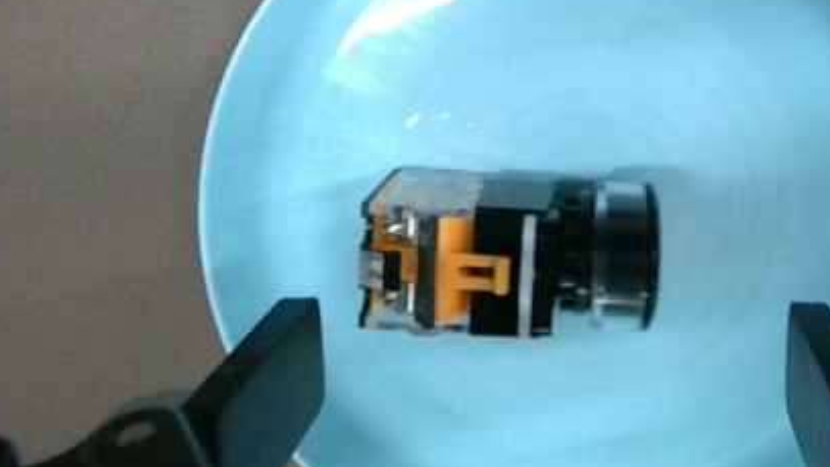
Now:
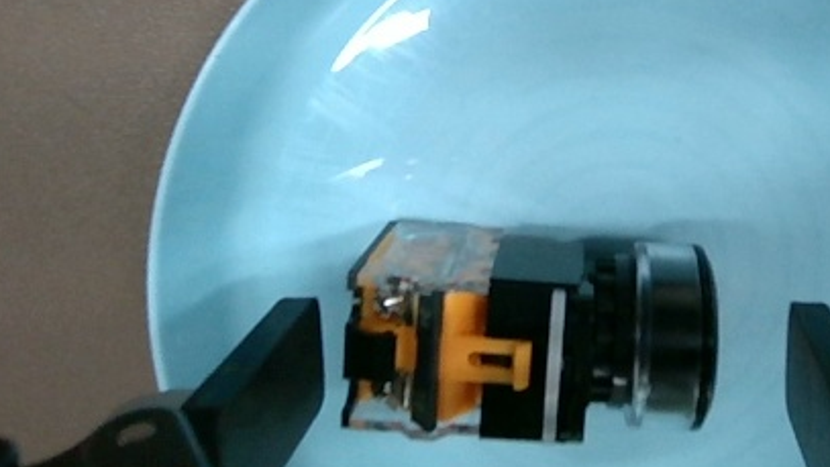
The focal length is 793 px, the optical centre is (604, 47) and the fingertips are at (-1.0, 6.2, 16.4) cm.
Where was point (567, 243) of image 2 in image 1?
[542, 183]
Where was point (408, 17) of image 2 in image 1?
out of view
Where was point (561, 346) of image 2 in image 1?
[533, 259]
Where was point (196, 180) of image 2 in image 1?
[235, 135]
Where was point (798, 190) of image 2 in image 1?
[737, 140]
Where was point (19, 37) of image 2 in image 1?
[83, 21]
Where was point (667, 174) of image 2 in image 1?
[627, 126]
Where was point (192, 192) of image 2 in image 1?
[232, 145]
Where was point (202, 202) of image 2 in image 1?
[241, 154]
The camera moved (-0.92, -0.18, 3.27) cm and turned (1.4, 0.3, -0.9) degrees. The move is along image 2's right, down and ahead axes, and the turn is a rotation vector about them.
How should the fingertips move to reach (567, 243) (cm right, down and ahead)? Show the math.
In image 1: (542, 183)
Lens distortion: small
Corrected for the turn = (542, 183) rotated by (-1.4, -0.3, 0.9) degrees = (535, 202)
Disparity in y = 202 - 243 = -41 px
Pixels from centre = 202 - 47 = 155 px
Depth = (focal length * move down - pixels from centre * move ahead) / disparity = (793 * (-0.18) - 155 * 3.27) / (-41) = (-142.74 - 506.85) / (-41) = -649.59 / (-41) = 15.8 cm
Right of the camera = (x - centre x) * depth / focal length = (567 - 604) * 15.8 / 793 = -0.7 cm
Down from the camera = (y - centre y) * depth / focal length = (243 - 47) * 15.8 / 793 = 3.9 cm
From the fingertips = (right, down, depth) - fingertips = (-0.7, 3.9, 15.8) - (-1.0, 6.2, 16.4) = (0.3, -2.3, -0.6) cm
Between the fingers? no
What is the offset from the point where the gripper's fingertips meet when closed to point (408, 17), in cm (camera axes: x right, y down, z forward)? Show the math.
In image 1: out of view, so can't triangulate
Depth ≈ 16.2 cm
Right of the camera = (x - centre x) * depth / focal length = (408 - 604) * 16.2 / 793 = -4.0 cm
Down from the camera = (y - centre y) * depth / focal length = (17 - 47) * 16.2 / 793 = -0.6 cm
From the fingertips = (right, down, depth) - fingertips = (-4.0, -0.6, 16.2) - (-1.0, 6.2, 16.4) = (-3.0, -6.8, -0.2) cm
Between the fingers? no
